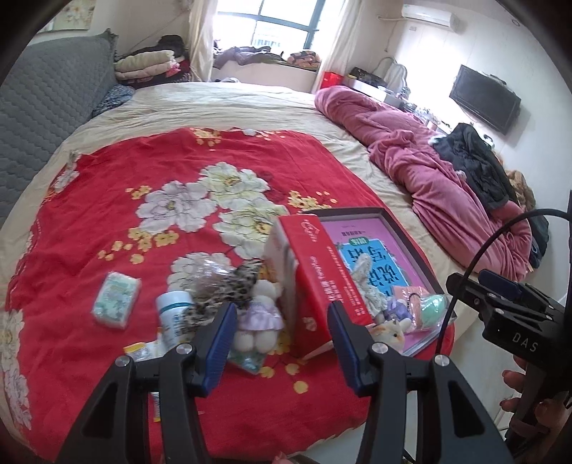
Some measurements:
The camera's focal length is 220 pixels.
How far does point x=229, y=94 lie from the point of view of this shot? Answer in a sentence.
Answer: It's roughly 1.050 meters from the lens.
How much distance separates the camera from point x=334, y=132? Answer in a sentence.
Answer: Point x=334, y=132 sits about 0.885 meters away.
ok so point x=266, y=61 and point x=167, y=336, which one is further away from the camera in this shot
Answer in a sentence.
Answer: Point x=266, y=61 is the more distant one.
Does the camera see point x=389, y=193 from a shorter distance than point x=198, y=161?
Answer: no
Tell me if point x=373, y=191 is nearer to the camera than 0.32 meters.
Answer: no
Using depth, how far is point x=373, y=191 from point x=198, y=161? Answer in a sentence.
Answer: I'd say 0.474 meters.
